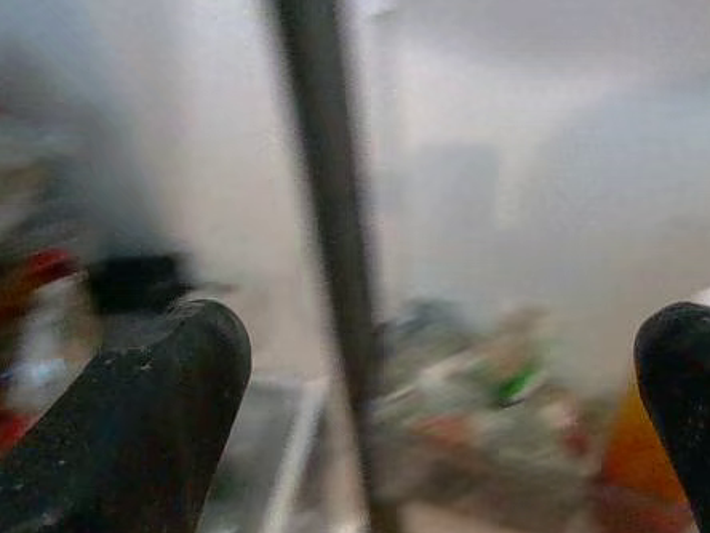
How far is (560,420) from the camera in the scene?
1.288ft

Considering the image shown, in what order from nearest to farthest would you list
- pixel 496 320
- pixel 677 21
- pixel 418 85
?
1. pixel 677 21
2. pixel 418 85
3. pixel 496 320

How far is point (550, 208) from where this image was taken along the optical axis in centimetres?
34.6

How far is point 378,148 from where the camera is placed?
0.366 meters

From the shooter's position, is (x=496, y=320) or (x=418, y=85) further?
(x=496, y=320)

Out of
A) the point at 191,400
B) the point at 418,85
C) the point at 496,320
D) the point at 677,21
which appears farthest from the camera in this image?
the point at 496,320

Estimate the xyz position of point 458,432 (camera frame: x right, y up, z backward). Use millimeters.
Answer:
(62, -101, -388)

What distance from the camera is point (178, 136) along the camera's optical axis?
0.406 metres

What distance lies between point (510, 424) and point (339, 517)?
1.246 ft

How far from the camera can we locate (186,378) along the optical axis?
7.9 centimetres

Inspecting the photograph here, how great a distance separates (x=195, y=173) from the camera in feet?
1.379

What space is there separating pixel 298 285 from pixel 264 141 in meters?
0.114

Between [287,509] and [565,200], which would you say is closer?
[565,200]

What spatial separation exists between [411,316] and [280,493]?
6.53 inches

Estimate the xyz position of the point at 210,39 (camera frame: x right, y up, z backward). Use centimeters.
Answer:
(-7.6, 12.0, -36.2)

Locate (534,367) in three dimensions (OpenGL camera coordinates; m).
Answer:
(0.115, -0.064, -0.408)

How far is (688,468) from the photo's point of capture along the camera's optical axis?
0.269 ft

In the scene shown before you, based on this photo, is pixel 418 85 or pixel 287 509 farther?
pixel 287 509

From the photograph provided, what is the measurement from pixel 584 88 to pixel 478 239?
106 mm

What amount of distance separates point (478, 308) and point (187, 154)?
202 mm

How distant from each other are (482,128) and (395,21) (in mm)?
66

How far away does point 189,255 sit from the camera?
1.527ft

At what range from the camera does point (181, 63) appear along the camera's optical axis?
37.5 centimetres
